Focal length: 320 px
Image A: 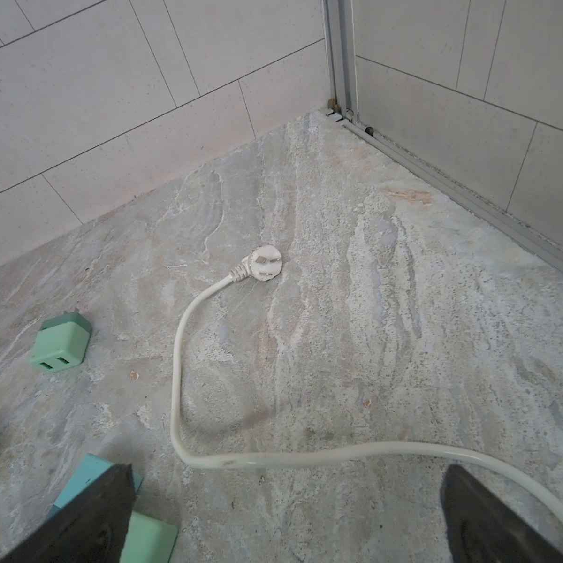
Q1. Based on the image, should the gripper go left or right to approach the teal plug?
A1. Left

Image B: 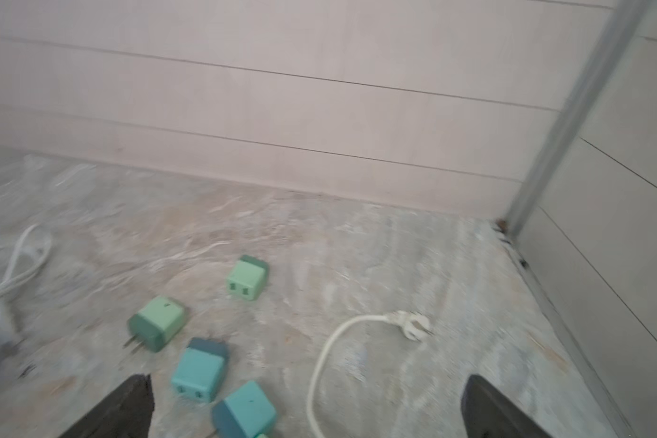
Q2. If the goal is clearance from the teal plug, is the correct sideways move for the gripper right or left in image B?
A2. Right

